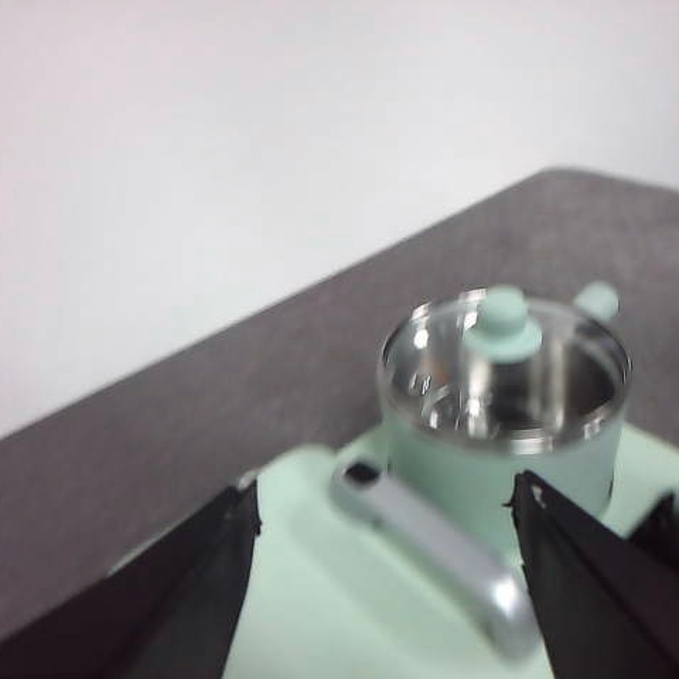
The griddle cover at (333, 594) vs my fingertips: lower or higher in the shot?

lower

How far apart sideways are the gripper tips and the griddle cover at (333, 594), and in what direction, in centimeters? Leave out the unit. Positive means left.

2.9

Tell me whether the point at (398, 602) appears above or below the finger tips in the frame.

below

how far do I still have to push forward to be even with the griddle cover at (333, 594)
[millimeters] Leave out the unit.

172

